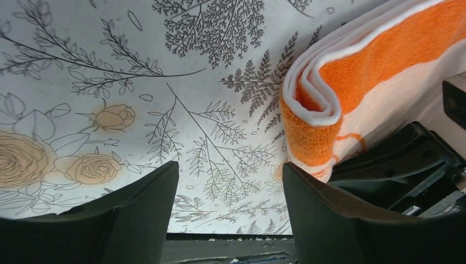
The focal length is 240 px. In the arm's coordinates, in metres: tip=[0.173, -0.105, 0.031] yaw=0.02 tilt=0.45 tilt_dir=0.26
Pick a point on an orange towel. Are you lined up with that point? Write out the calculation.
Orange towel: at (360, 79)
Going straight down, the gripper lands at: (213, 136)
Offset right in the picture: about 0.099 m
Offset up in the picture: about 0.034 m
Picture right, in the arm's axes = (cos(yaw), sin(yaw)) = (cos(0.02), sin(0.02)) = (1.000, 0.020)
Picture up, in the arm's axes = (-sin(yaw), cos(yaw)) = (-0.020, 1.000)
Move = offset right * picture right + offset up * picture up = 0.099 * (1.000, 0.020) + 0.034 * (-0.020, 1.000) = (0.098, 0.036) m
Target = tip + move = (0.173, -0.105) + (0.098, 0.036) = (0.271, -0.069) m
Length of the move = sqrt(0.098^2 + 0.036^2) = 0.104 m
Lined up (within 0.02 m)? 0.104 >= 0.02, so no
